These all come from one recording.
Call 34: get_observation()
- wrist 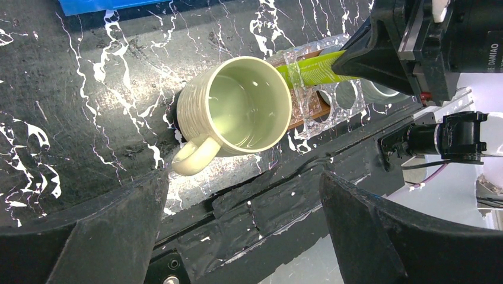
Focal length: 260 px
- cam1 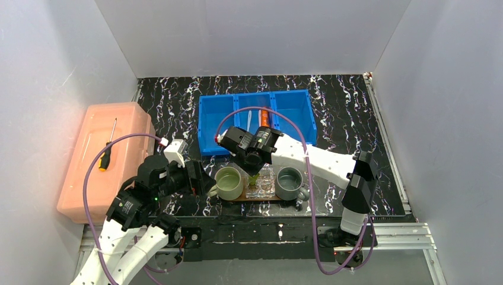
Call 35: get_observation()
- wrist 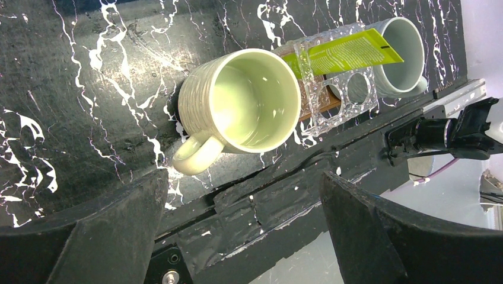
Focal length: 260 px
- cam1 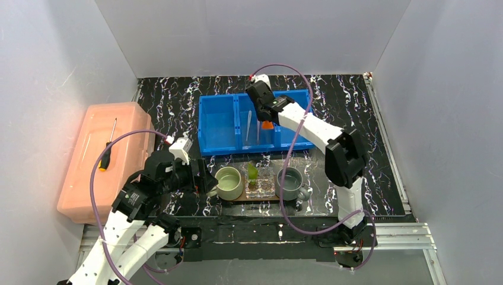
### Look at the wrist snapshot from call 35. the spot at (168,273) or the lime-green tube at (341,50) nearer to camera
the lime-green tube at (341,50)

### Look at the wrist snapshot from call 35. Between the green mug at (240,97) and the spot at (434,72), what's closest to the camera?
the green mug at (240,97)

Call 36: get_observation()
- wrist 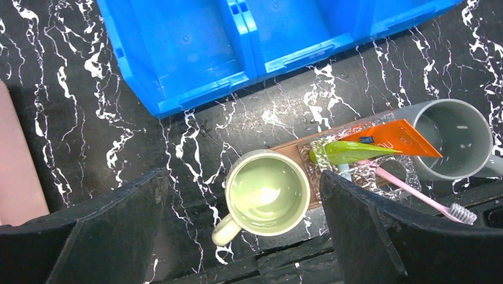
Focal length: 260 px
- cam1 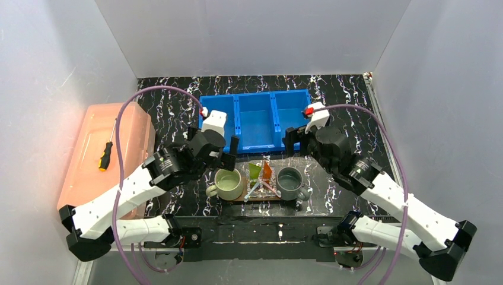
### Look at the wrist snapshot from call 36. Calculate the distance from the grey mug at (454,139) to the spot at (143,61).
0.427m

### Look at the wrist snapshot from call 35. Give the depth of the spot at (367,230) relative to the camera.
0.092m

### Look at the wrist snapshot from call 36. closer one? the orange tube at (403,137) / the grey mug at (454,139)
the orange tube

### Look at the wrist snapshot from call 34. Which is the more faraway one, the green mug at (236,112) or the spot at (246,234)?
the spot at (246,234)

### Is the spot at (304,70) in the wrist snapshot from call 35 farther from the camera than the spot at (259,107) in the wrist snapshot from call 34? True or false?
false

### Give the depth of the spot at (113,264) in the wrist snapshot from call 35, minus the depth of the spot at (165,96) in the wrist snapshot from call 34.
-0.223m

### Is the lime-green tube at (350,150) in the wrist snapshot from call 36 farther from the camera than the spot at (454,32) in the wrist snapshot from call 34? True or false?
true

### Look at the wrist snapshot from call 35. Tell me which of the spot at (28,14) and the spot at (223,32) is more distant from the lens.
the spot at (223,32)

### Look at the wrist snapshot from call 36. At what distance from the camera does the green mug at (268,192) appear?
0.356m

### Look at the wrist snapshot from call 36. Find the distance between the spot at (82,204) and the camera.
0.090m

